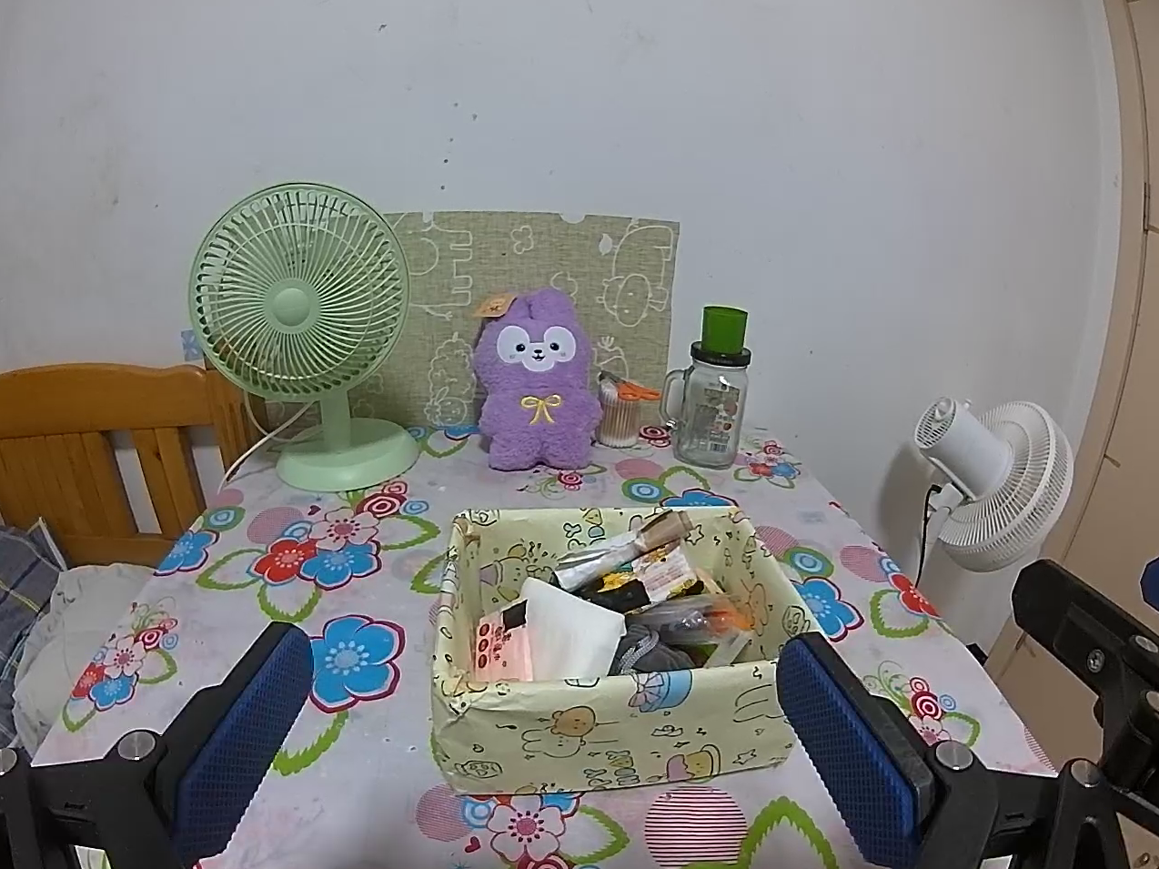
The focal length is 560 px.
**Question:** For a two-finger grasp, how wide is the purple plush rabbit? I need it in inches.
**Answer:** 5

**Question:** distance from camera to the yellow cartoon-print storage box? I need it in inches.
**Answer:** 10

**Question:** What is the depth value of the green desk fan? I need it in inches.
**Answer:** 17

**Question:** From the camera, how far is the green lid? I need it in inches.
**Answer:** 23

